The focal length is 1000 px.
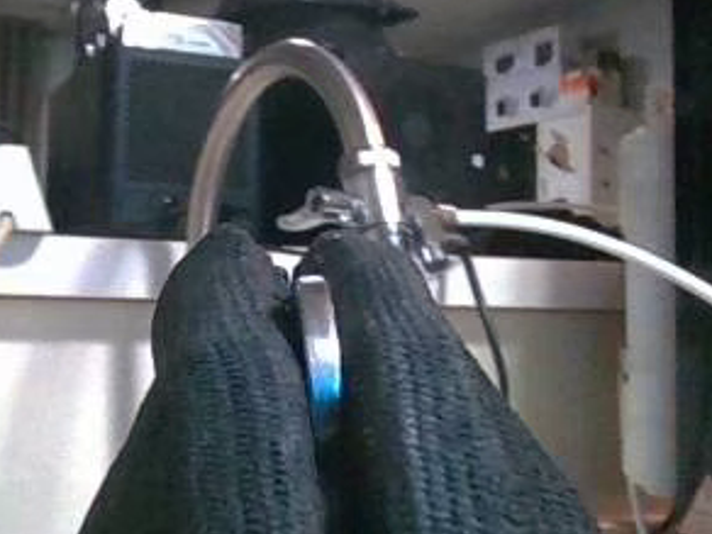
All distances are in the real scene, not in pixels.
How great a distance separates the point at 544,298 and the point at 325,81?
0.34 metres

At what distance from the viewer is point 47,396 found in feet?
1.87

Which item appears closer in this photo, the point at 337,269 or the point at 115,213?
the point at 337,269

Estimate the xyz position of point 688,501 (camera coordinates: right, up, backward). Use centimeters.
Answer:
(20.1, -14.3, -63.8)

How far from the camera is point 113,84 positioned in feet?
2.25

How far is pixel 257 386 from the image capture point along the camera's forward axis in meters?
0.07

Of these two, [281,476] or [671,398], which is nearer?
[281,476]

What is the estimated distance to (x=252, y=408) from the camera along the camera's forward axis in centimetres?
6.7

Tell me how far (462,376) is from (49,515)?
1.811 feet

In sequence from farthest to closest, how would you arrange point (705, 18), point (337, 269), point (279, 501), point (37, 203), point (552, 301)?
point (552, 301), point (705, 18), point (37, 203), point (337, 269), point (279, 501)

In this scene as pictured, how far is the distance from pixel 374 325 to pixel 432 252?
0.33 m

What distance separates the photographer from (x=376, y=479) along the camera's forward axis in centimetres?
6.6

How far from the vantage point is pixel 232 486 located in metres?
0.06

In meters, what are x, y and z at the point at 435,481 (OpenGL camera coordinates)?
(0.005, -0.014, -0.064)

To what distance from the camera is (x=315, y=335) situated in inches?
3.07

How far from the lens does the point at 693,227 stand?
2.102 ft

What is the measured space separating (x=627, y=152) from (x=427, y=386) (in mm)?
664

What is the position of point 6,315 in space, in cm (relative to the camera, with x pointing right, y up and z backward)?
(-20.5, -3.0, -55.4)

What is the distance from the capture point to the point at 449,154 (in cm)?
77.4

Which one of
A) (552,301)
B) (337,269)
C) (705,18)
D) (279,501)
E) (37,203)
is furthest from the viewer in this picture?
(552,301)

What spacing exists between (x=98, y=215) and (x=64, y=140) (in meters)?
0.10

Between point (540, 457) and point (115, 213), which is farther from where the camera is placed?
point (115, 213)
